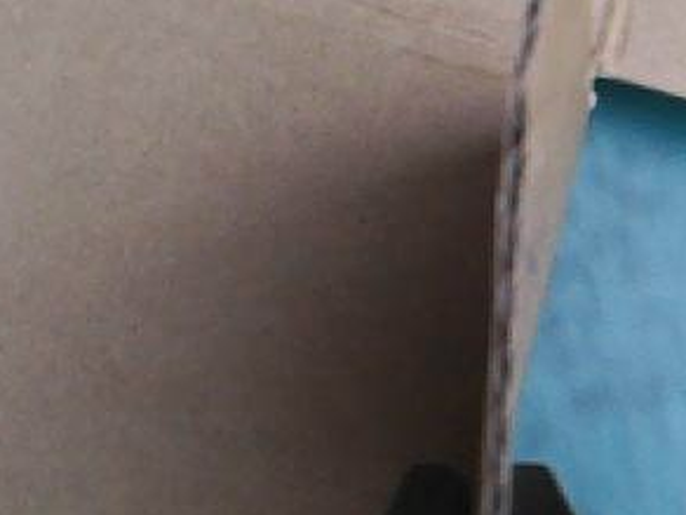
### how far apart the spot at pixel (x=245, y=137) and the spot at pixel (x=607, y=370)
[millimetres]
64 mm

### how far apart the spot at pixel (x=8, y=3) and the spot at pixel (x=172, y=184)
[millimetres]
34 mm

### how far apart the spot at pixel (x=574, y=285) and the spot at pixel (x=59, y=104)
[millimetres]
79 mm

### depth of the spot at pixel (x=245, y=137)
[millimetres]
171 mm

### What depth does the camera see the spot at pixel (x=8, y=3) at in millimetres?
170 mm

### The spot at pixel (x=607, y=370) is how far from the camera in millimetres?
172 mm

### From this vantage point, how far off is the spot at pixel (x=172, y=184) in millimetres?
170 mm

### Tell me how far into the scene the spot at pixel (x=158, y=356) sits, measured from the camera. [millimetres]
169 mm

